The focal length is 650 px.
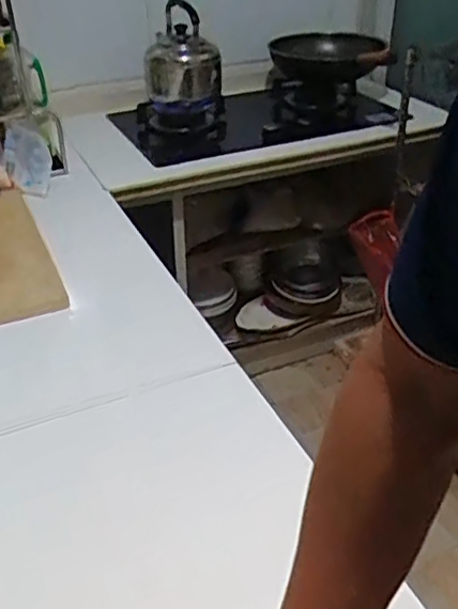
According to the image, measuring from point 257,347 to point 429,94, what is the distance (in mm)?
886

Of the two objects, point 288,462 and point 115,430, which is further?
point 288,462

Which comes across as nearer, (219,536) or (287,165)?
(219,536)

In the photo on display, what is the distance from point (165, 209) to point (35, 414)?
0.679m

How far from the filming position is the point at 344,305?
2.049 m

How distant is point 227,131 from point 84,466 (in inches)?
47.16

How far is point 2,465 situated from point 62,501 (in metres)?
0.093

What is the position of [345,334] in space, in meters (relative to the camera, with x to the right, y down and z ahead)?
(0.366, 0.096, 2.064)

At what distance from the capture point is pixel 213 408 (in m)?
0.937

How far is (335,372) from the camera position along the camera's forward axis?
2.064 metres

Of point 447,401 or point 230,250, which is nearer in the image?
point 447,401

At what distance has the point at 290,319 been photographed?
6.623ft

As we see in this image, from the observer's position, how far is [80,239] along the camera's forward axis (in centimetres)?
167.4

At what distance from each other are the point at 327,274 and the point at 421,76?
69.5 centimetres

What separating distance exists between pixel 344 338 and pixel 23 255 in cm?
122.9

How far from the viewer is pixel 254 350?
2.004m

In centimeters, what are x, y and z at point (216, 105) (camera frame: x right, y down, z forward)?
(-3.4, -54.9, 176.7)

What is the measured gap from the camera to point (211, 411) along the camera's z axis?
935 millimetres

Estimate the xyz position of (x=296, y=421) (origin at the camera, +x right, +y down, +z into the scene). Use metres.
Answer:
(0.211, 0.364, 2.037)

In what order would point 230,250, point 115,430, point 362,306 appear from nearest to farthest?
point 115,430 < point 230,250 < point 362,306

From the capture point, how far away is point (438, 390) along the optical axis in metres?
0.394

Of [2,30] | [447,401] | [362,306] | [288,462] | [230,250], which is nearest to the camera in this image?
[447,401]

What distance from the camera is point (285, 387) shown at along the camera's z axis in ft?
6.662
